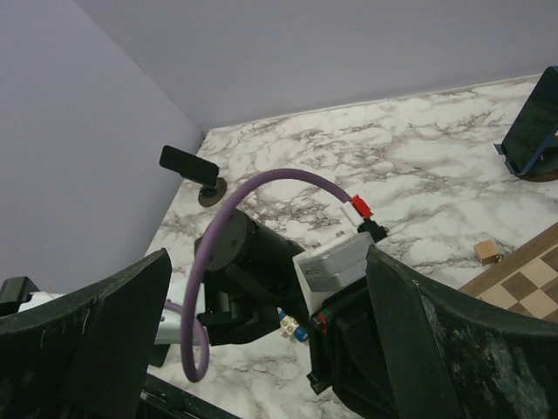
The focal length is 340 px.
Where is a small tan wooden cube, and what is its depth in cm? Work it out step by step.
Pixel: (486, 252)
Edges: (482, 242), (493, 263)
Size in the image = √((493 - 482)² + (263 - 242)²) = 24 px
True size ≈ 3.4 cm
Distance = focal length × true size / size in the image = 340 × 3.4 / 24 = 48.2 cm
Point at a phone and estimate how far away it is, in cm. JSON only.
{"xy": [532, 133], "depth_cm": 48.5}
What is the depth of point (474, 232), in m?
0.539
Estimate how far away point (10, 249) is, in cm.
72.3
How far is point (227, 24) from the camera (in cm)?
76.0
